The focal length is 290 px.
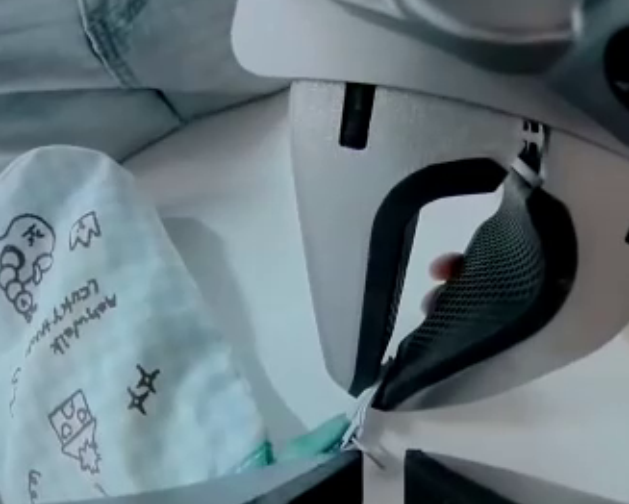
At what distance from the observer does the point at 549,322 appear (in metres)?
0.067

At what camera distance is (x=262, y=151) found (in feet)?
0.778

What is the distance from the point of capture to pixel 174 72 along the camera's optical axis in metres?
0.235

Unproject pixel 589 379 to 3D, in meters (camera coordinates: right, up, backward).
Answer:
(0.158, -0.070, -0.111)

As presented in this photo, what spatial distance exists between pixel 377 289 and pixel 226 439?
7.5 cm

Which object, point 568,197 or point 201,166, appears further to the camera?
point 201,166

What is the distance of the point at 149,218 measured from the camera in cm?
13.2

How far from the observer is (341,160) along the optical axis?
0.256 ft

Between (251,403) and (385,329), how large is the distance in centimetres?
6.0

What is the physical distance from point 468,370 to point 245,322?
0.337 ft

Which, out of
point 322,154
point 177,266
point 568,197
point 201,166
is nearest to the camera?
point 568,197

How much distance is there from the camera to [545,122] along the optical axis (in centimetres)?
5.0

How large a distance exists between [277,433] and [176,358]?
0.163 ft

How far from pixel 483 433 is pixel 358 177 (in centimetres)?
12.2

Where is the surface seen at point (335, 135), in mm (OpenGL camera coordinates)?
(5, 31, -76)

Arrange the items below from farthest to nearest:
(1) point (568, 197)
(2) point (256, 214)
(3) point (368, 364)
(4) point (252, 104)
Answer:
(4) point (252, 104) > (2) point (256, 214) > (3) point (368, 364) > (1) point (568, 197)

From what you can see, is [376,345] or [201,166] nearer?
[376,345]

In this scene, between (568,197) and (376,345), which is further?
(376,345)

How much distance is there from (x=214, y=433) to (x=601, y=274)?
13.4cm

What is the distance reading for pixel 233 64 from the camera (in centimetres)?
26.4

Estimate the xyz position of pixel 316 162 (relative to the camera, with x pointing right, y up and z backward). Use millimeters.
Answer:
(0, 25, -81)

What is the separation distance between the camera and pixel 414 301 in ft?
0.484

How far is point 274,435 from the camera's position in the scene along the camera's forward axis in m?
0.104
